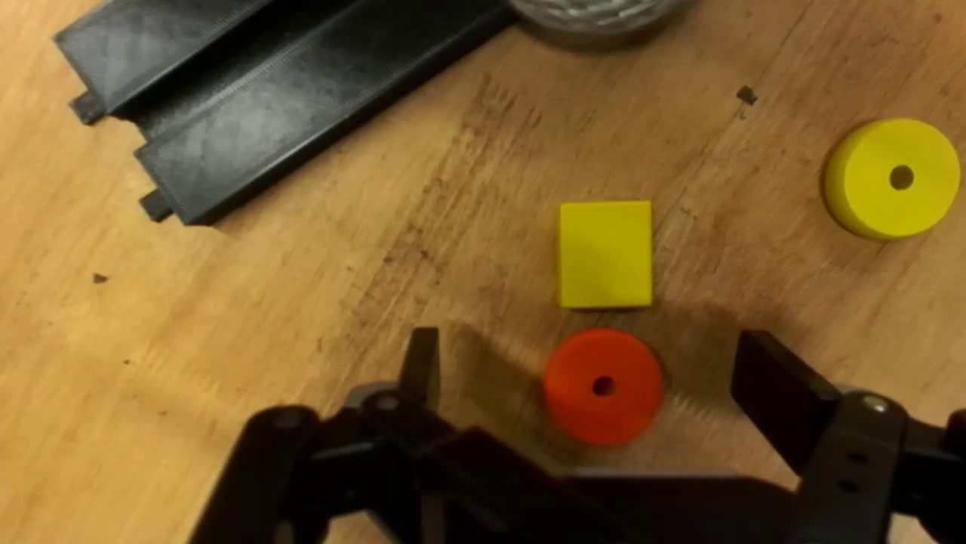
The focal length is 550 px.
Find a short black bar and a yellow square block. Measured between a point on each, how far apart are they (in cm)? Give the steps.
Short black bar: at (301, 99), depth ≈ 15.6 cm
Yellow square block: at (606, 255), depth ≈ 16.6 cm
Offset across the image ≈ 9.8 cm
Depth offset = 16.6 − 15.6 = 1.0 cm
Total distance = √(offset across the image² + depth offset²) = √(9.8² + 1.0²) = 9.9 cm
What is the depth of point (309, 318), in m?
0.18
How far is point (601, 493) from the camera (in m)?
0.09
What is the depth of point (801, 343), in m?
0.18
